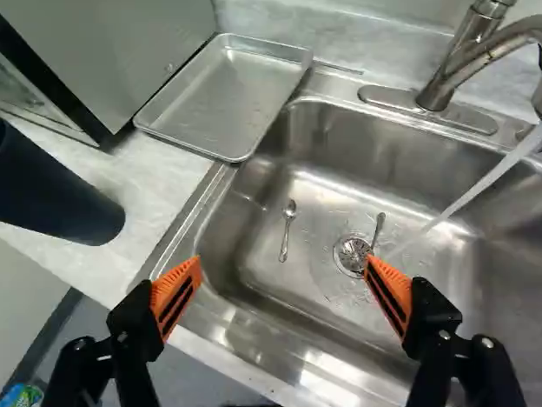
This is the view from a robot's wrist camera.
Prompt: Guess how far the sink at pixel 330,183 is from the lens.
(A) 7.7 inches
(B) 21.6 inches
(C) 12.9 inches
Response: B

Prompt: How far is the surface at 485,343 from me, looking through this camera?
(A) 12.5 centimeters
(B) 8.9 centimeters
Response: B

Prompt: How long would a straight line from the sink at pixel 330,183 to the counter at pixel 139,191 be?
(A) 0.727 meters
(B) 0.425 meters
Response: B

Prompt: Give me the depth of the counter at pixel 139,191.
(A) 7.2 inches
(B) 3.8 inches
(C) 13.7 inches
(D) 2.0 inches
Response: C

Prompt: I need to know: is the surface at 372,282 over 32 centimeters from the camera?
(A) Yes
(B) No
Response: B

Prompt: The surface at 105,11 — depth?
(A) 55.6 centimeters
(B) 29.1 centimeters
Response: B

